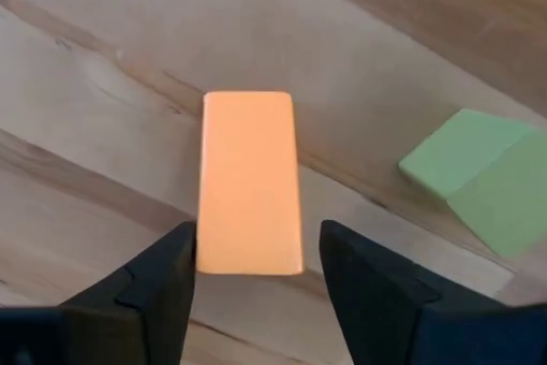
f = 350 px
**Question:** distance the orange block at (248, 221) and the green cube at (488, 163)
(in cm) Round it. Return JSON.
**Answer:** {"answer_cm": 7}

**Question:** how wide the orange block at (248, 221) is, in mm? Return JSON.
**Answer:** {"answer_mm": 26}

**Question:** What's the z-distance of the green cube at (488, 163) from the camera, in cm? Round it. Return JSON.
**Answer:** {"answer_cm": 9}

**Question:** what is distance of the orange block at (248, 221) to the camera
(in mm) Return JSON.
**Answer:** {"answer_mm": 92}

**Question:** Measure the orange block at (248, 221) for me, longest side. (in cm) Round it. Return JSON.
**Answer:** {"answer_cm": 5}

